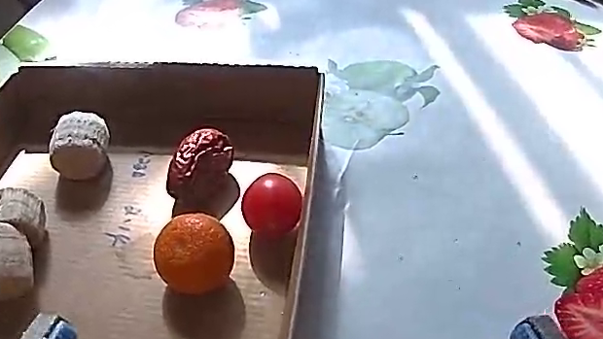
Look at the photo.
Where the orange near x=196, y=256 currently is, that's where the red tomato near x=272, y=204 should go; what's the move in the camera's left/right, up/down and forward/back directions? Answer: Left 31 millimetres / down 20 millimetres / back 27 millimetres
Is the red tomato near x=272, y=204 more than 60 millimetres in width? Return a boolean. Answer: False
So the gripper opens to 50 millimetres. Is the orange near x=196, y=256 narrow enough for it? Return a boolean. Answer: True
